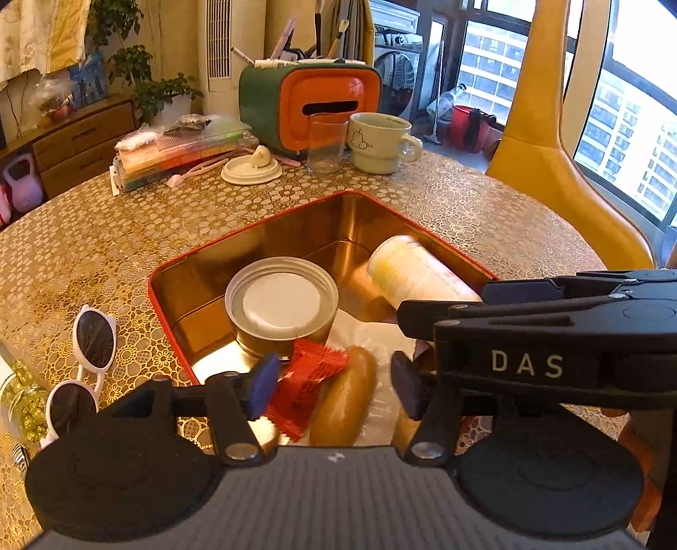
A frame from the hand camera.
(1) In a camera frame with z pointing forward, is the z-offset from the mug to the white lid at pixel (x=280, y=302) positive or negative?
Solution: Negative.
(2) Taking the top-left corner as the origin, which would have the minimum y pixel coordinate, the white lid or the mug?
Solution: The mug.
